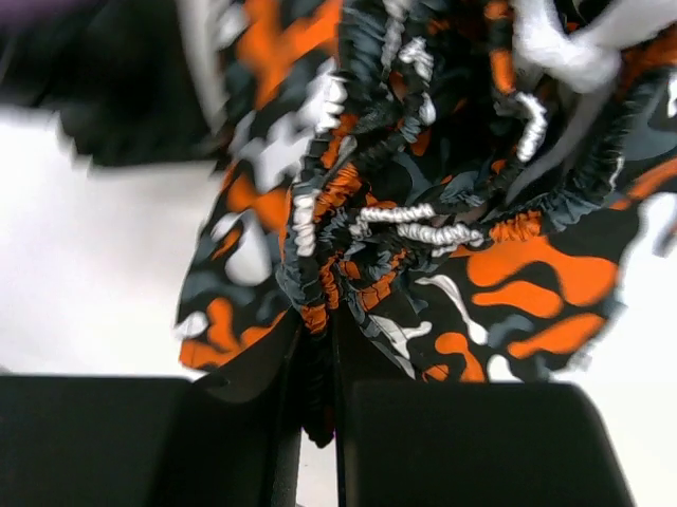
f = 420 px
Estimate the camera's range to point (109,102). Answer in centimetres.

17.4 centimetres.

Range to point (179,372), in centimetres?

32.2 centimetres.

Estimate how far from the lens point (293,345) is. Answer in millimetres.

100 millimetres.

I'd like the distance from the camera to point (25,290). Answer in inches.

12.5 inches.

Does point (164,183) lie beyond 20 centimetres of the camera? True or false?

True.

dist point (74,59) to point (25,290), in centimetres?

25.2 centimetres.

